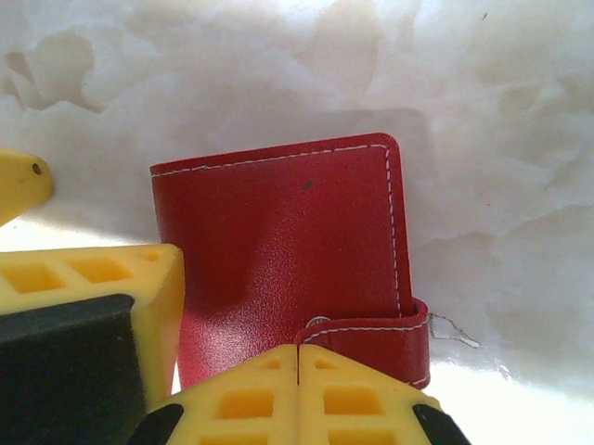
<question>Which of the spot at pixel (260, 406) and the spot at pixel (494, 316) is at the greater distance from the camera?
(1) the spot at pixel (494, 316) (2) the spot at pixel (260, 406)</question>
<answer>1</answer>
<question>Is the spot at pixel (356, 80) less than 20 cm away from where the picture was taken?
(1) Yes (2) No</question>
<answer>1</answer>
<question>Judging from the image, how far is the spot at pixel (215, 192) from the spot at pixel (268, 103)?
(1) 0.6 cm (2) 3.4 cm (3) 1.9 cm (4) 1.0 cm</question>
<answer>2</answer>
<question>8 cm — is the spot at pixel (268, 103) closer than that to the camera?
(1) Yes (2) No</question>
<answer>2</answer>
<question>How far does the camera sit from the spot at pixel (215, 192)?
(1) 2.7 cm (2) 10.1 cm (3) 19.6 cm (4) 5.2 cm</question>
<answer>2</answer>
<question>Using depth, how far is the spot at pixel (528, 276) from the spot at pixel (356, 80)?
(1) 5.0 cm (2) 7.4 cm</question>
<answer>2</answer>
